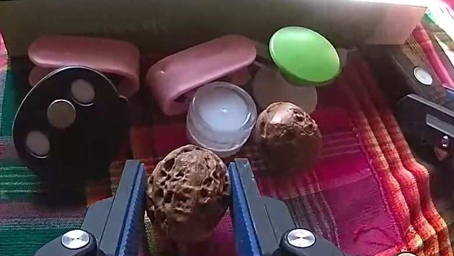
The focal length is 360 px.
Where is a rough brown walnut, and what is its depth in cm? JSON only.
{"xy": [187, 196], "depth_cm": 9.8}
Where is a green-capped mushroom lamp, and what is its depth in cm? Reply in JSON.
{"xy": [304, 55], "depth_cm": 14.0}
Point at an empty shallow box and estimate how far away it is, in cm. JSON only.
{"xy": [204, 20], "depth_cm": 15.5}
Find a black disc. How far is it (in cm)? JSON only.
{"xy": [70, 120], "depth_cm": 11.5}
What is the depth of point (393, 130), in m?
0.155
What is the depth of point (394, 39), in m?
0.191
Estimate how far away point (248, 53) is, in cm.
14.5
